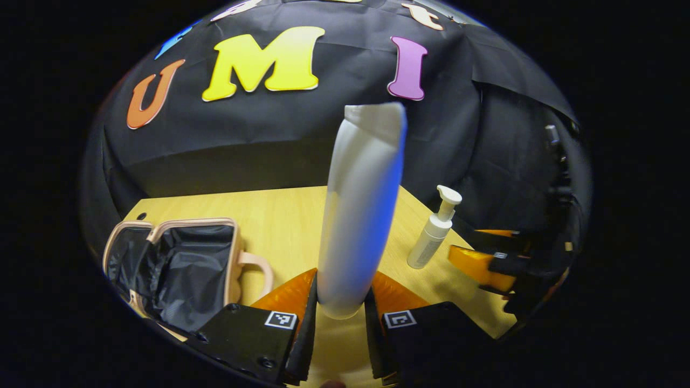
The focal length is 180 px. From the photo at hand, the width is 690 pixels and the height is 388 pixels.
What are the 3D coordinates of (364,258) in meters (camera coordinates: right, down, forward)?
(0.010, 0.034, 0.078)

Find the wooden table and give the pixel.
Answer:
[280,221]

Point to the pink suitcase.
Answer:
(178, 264)

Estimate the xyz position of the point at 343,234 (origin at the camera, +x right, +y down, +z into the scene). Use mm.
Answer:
(-1, 20, 77)

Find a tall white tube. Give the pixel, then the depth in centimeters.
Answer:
[358, 210], 7.1 centimeters

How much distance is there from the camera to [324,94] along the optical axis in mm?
378

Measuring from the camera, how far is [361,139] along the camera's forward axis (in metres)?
0.07

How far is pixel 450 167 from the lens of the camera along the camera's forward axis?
1.983 ft

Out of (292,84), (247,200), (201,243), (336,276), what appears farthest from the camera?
(247,200)

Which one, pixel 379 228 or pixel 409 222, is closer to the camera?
pixel 379 228

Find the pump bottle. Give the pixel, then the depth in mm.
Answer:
(431, 231), 235 mm

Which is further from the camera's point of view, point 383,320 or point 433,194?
point 433,194

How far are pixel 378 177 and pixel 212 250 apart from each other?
342 mm

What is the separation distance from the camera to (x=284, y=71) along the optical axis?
312 mm

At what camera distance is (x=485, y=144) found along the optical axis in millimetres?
457

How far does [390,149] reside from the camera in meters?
0.06

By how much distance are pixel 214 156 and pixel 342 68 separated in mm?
454

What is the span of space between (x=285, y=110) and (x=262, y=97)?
7.9 cm

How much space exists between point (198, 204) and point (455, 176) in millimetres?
960

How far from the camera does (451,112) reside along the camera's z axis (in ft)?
1.58

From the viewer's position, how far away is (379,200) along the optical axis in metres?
0.07
